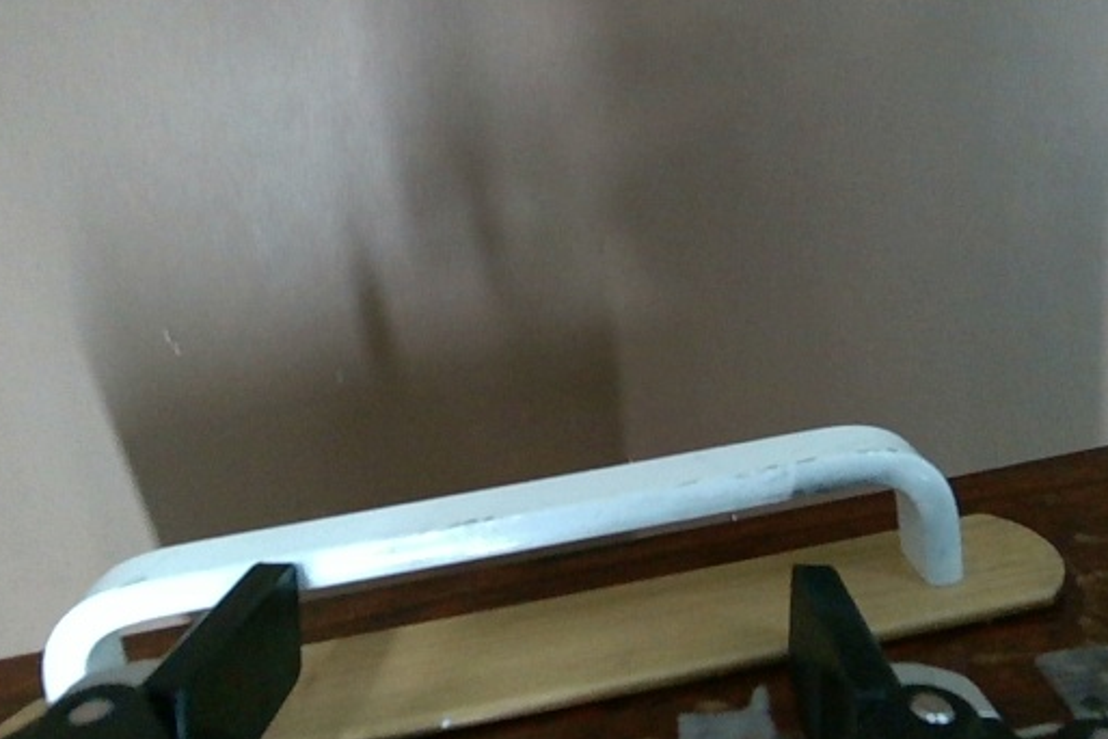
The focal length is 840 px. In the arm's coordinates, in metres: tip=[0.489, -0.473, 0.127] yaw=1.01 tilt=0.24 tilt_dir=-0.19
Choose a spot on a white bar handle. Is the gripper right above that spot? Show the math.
White bar handle: pixel (554, 511)
Spot straight below the gripper: (530, 334)
Error right in the picture ~ 0.004 m
Error up in the picture ~ 0.019 m (measured in the arm's xy plane; from this camera angle, the point appears below the landing spot)
Picture right, in the arm's axes = (cos(yaw), sin(yaw)) = (cos(1.01), sin(1.01)) = (0.532, 0.847)
Picture up, in the arm's axes = (-sin(yaw), cos(yaw)) = (-0.847, 0.532)
Move = error right * picture right + error up * picture up = 0.004 * (0.532, 0.847) + 0.019 * (-0.847, 0.532) = (-0.014, 0.013) m
New position = tip + move = (0.489, -0.473) + (-0.014, 0.013) = (0.475, -0.460) m
Length of the move = sqrt((-0.014)**2 + 0.013**2) = 0.019 m
Lined up (within 0.02 m)? 0.019 < 0.02, so yes
